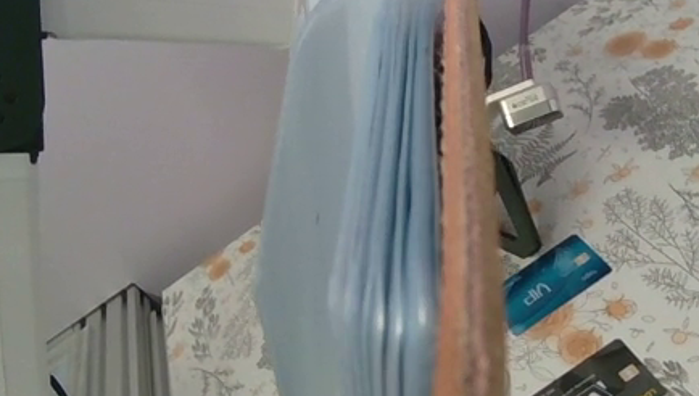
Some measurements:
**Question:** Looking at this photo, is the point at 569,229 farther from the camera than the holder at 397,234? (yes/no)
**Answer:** yes

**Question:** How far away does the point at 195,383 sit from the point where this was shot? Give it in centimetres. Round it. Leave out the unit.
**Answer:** 65

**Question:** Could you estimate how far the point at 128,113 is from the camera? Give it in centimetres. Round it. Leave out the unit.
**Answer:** 74

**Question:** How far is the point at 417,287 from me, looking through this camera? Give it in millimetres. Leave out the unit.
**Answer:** 60

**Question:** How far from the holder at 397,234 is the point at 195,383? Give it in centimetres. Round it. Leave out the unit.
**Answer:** 63

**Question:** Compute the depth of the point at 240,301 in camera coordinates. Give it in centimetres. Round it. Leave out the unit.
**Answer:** 70

